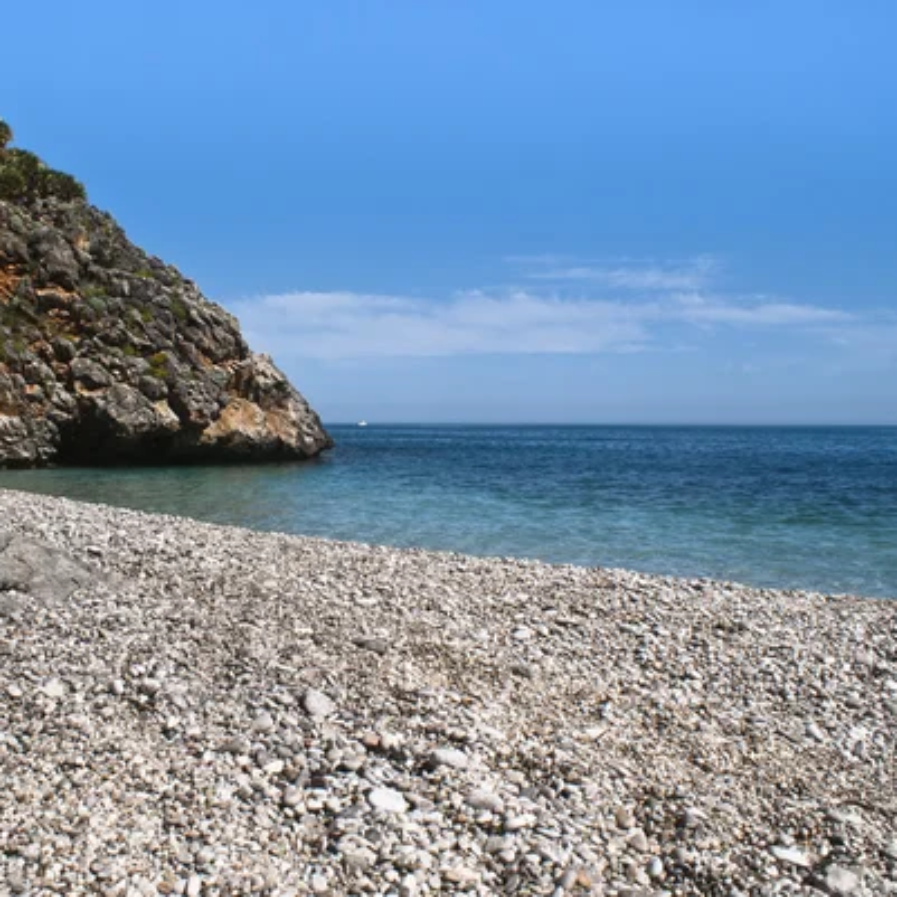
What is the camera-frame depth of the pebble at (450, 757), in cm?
683.6
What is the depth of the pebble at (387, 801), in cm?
629.3
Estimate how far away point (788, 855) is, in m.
6.039
